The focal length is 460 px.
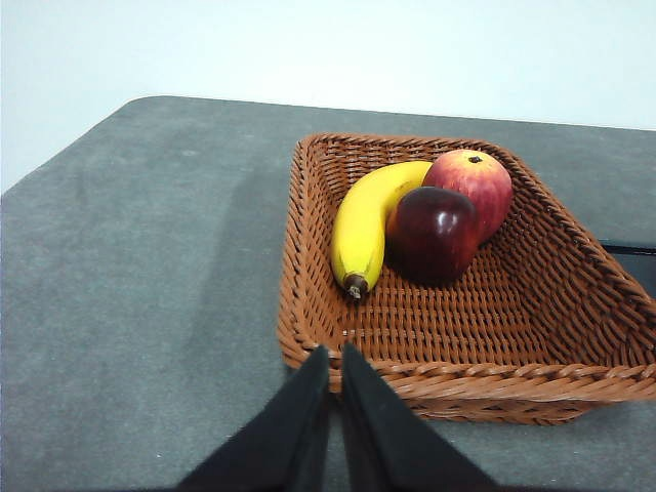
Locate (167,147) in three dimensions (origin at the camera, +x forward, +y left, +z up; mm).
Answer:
(540, 195, 115)

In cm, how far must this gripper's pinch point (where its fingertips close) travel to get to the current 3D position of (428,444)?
4.9

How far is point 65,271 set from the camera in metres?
0.334

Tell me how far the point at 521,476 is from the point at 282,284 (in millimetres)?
149

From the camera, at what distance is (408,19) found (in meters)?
0.648

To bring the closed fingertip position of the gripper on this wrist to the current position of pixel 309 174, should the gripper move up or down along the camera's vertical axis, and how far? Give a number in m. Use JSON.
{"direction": "up", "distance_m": 0.085}

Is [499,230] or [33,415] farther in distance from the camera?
[499,230]

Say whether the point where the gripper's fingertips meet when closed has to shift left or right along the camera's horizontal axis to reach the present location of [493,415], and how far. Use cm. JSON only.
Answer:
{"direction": "right", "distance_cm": 8.0}

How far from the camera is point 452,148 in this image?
43.1cm

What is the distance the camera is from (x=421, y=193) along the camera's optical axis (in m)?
0.321

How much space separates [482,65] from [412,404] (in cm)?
59.5

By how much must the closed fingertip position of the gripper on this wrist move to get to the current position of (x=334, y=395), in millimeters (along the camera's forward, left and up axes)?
(109, 2, -45)

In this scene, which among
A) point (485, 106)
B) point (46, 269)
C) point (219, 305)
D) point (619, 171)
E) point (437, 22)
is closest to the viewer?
point (219, 305)

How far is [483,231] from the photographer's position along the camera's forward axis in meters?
0.352

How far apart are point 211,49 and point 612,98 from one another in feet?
1.964

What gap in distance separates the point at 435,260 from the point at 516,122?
499 millimetres

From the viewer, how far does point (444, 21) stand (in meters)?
0.648

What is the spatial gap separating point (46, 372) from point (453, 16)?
2.081 feet

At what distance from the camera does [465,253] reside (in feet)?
1.015

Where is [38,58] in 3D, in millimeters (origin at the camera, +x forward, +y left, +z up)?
(663, 423, 267)

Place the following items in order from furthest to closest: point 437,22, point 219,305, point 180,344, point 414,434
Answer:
point 437,22 > point 219,305 > point 180,344 > point 414,434

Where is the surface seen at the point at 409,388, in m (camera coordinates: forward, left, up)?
(0.190, -0.030, -0.058)

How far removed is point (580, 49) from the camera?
0.666 m

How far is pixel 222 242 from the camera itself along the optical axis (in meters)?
0.379

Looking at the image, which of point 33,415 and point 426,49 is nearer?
point 33,415

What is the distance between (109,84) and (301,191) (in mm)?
517
